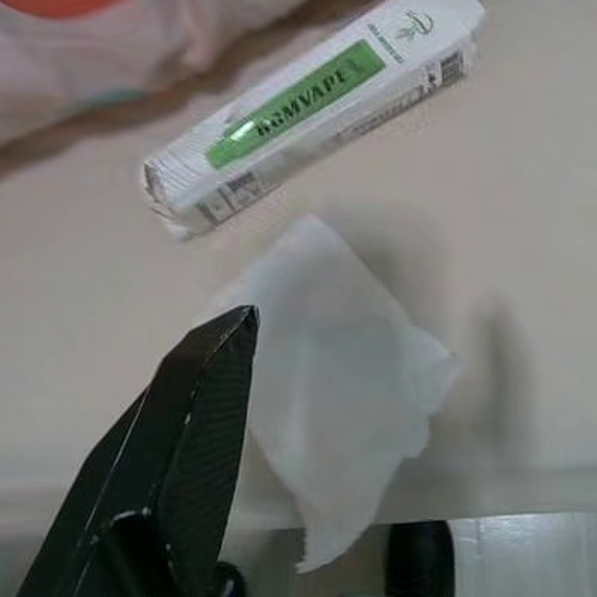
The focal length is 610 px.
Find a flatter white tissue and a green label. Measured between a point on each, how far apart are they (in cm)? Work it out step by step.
Flatter white tissue: at (333, 375), depth ≈ 20.9 cm
Green label: at (318, 107), depth ≈ 22.7 cm
Gap in the image plane ≈ 9.6 cm
Depth gap = 22.7 - 20.9 = 1.8 cm
Total distance = √(gap in the image plane² + depth gap²) = √(9.6² + 1.8²) = 9.8 cm
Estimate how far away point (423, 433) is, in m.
0.203
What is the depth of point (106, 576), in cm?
6.4
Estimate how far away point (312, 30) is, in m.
0.255
